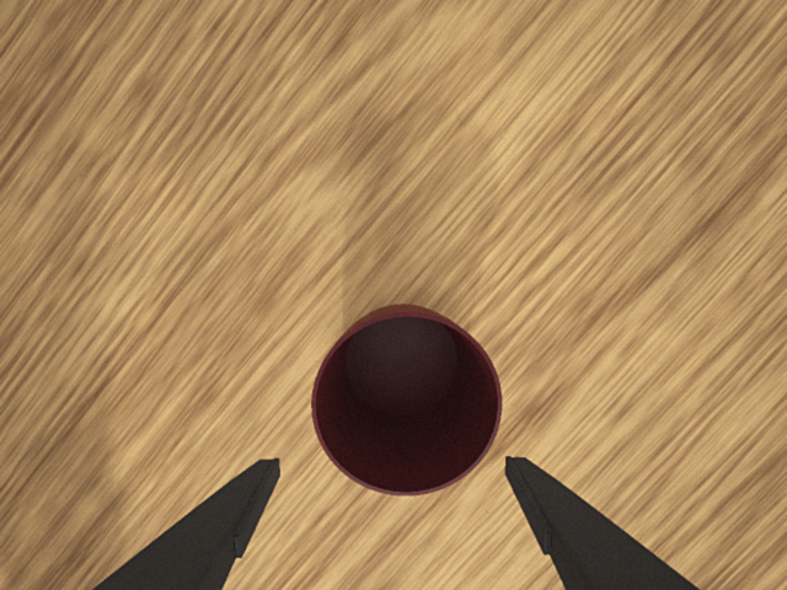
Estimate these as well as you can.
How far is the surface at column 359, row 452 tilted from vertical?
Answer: 2°
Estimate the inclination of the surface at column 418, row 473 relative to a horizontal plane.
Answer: 88°
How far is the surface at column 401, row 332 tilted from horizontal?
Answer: 0°
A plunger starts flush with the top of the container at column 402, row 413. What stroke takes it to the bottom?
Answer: 70 mm
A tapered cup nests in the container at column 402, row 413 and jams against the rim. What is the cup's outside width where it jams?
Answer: 85 mm
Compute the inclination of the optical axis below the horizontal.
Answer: 84°
